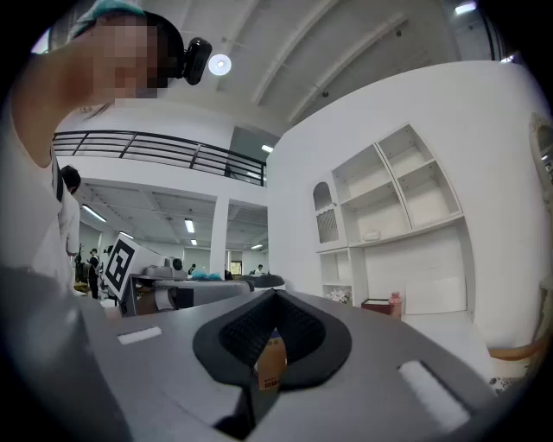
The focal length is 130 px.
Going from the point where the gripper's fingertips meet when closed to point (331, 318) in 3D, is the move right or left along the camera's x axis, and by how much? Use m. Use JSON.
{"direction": "right", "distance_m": 0.036}

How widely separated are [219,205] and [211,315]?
2257 mm

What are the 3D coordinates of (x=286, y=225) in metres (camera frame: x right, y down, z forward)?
(0.132, 0.061, 1.920)

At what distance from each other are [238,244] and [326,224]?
17.488 ft

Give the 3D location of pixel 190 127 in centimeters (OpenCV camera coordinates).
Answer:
(-234.9, -255.5, 268.7)

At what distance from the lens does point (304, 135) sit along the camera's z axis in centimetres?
183.5

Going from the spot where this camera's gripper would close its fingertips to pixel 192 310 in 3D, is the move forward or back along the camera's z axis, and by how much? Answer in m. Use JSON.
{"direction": "back", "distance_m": 0.050}

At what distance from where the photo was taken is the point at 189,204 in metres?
2.662

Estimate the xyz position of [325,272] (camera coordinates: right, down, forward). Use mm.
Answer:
(394, 418, 1002)

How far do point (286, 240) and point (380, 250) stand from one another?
123.6cm

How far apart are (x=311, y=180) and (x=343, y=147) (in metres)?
0.549

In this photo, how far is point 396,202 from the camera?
2.453 ft

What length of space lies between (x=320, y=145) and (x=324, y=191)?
0.871 metres

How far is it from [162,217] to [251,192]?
256.5 cm

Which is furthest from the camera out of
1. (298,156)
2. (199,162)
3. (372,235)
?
(199,162)

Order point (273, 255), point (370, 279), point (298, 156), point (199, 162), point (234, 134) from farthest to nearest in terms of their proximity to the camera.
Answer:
point (234, 134)
point (199, 162)
point (273, 255)
point (298, 156)
point (370, 279)

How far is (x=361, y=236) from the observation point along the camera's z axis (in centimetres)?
96.0

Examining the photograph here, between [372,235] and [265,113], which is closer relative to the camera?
[372,235]

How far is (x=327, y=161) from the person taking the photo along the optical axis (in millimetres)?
1377

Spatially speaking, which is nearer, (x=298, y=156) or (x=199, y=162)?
(x=298, y=156)

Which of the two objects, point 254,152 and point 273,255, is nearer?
point 273,255

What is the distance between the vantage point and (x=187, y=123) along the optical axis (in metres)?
2.657

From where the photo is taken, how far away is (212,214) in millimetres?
3221

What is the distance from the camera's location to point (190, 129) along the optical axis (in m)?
2.671

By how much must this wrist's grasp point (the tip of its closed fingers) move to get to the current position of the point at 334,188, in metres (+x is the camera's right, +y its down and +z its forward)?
(0.458, -0.314, 0.859)

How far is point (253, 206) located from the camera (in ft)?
8.329

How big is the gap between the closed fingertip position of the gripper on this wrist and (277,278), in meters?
1.493
